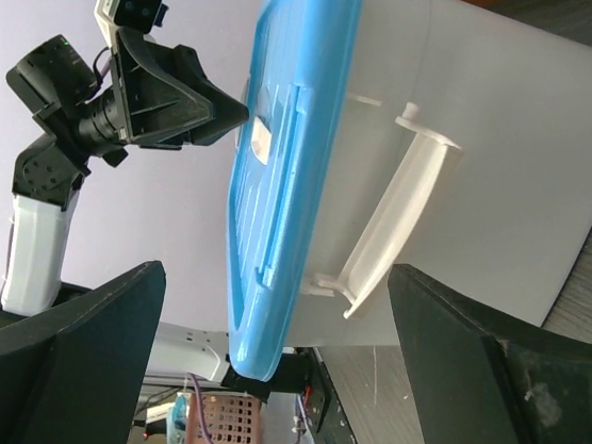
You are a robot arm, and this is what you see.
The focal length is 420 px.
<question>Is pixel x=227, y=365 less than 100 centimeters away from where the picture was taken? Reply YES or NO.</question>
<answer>YES</answer>
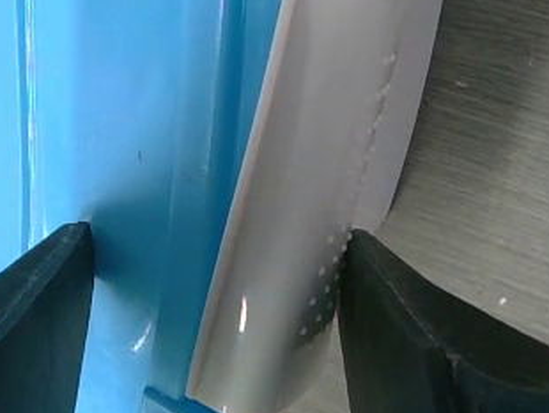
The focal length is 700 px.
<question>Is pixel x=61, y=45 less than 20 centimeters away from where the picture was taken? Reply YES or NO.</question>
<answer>YES</answer>
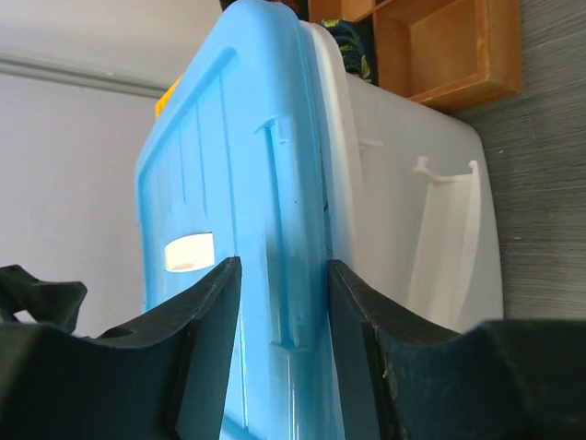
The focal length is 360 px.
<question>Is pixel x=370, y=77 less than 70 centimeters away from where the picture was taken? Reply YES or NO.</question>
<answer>YES</answer>
